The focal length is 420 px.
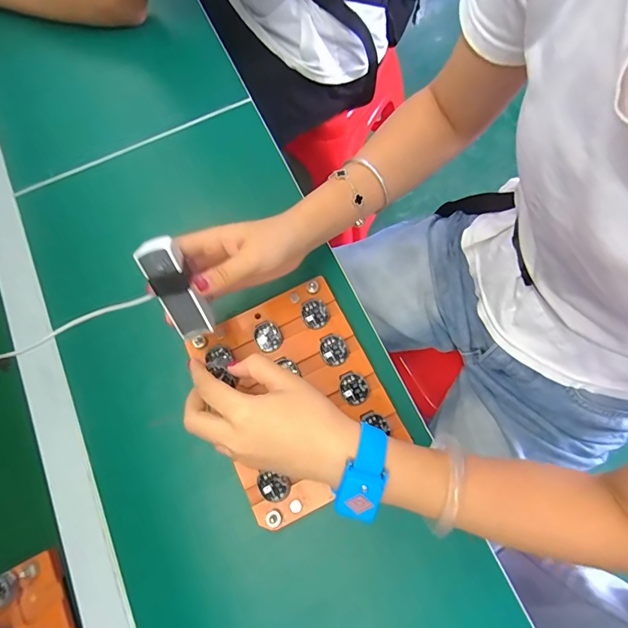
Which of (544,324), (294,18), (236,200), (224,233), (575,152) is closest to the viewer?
(575,152)

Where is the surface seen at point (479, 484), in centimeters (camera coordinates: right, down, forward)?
(11.2, 11.6, 28.7)

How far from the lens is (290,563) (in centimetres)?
37.1

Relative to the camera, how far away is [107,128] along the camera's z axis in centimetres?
54.3

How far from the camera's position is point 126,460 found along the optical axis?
388 mm

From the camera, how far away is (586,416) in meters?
0.458

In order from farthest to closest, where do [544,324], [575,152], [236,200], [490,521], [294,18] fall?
[294,18] → [236,200] → [544,324] → [490,521] → [575,152]

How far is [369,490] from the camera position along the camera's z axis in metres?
0.269

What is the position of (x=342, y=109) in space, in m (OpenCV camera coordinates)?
(0.050, -0.363, 0.750)

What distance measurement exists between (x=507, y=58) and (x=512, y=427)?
0.385 m

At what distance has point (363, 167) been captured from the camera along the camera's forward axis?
1.258 feet

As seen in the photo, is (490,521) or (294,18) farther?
(294,18)

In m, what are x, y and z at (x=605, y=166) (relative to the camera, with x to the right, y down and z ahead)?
(0.159, -0.081, 0.231)

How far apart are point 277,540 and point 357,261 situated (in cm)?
33.3

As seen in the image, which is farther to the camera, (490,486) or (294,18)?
(294,18)

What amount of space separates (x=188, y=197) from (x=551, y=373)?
468mm

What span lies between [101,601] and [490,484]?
1.096ft

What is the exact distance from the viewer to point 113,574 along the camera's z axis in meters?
0.365

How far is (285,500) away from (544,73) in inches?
14.14

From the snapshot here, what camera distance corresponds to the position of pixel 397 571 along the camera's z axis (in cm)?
36.8

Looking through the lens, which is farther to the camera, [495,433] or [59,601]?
[495,433]

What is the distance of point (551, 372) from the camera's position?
16.82 inches

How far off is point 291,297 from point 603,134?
0.884ft
